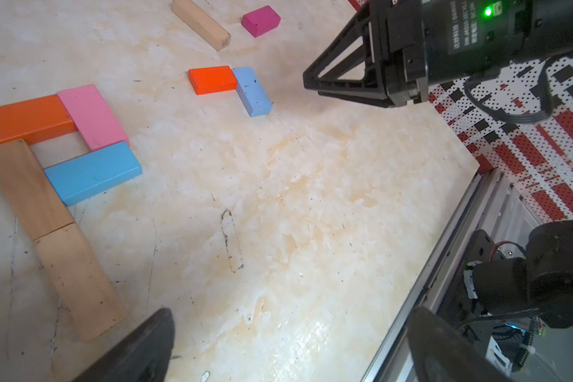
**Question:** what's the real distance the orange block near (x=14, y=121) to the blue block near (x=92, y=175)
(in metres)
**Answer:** 0.067 metres

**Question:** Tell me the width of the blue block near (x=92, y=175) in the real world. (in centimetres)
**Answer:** 3.1 centimetres

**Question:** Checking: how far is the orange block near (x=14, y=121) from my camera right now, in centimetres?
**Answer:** 18.6 centimetres

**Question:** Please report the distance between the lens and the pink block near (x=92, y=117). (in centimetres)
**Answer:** 21.0 centimetres

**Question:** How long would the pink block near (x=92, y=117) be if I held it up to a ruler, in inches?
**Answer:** 2.4 inches

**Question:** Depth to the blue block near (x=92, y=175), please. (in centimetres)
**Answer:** 19.3 centimetres

